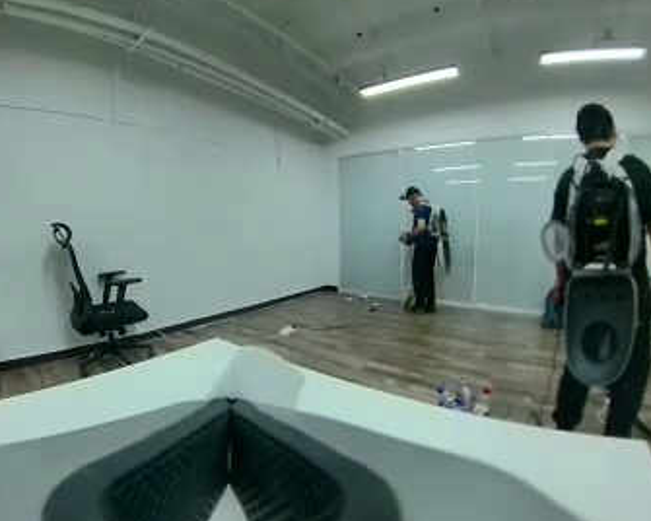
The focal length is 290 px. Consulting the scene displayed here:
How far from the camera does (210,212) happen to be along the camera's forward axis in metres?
2.989

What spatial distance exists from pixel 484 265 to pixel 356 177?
232.4 centimetres

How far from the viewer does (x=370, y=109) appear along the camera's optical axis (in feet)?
15.302

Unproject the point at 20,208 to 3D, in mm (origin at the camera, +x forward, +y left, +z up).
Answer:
(1389, 2208, 406)

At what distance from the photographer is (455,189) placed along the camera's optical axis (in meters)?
4.181

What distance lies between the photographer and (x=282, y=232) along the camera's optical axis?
4.031m

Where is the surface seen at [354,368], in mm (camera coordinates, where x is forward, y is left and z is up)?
(2262, -247, -825)

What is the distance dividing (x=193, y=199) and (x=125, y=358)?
5.718 feet

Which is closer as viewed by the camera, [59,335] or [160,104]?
[59,335]

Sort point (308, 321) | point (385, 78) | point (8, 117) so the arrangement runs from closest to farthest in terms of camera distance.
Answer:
point (8, 117), point (308, 321), point (385, 78)

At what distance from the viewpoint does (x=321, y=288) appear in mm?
4896

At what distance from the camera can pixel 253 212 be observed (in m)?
3.542

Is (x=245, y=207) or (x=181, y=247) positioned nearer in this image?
(x=181, y=247)

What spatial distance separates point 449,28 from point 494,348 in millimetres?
3436

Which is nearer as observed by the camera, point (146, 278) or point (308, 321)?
point (146, 278)

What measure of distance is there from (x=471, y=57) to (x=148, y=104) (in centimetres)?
438.9

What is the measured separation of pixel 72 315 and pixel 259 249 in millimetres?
2359

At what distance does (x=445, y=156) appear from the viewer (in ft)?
13.787

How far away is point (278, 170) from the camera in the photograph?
3931mm

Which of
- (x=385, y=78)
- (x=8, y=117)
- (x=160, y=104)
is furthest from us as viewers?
(x=385, y=78)

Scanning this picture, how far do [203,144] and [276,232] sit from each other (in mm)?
1529

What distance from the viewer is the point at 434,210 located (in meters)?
4.126

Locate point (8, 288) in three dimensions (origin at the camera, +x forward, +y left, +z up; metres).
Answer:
(1.325, 2.264, -0.221)
